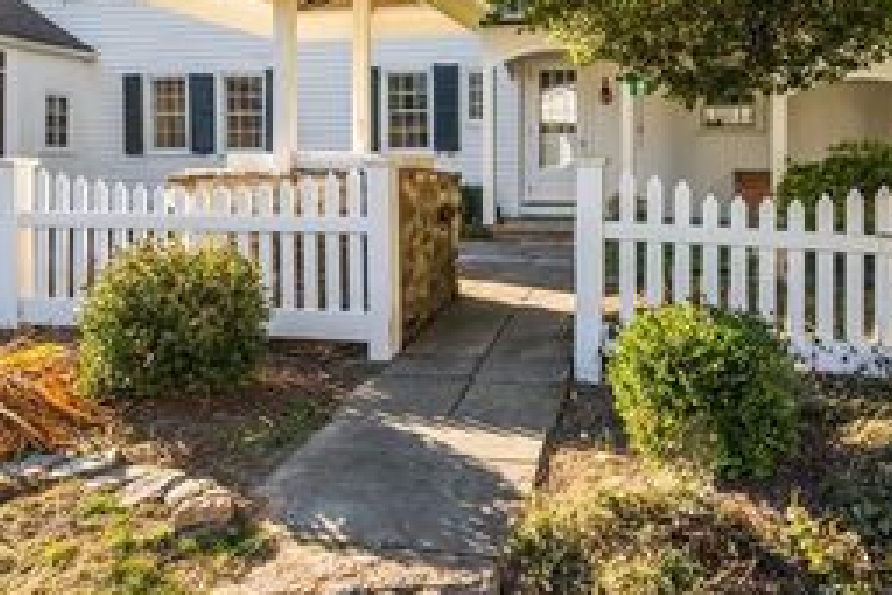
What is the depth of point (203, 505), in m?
3.44
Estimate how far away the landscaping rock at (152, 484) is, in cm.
367.0
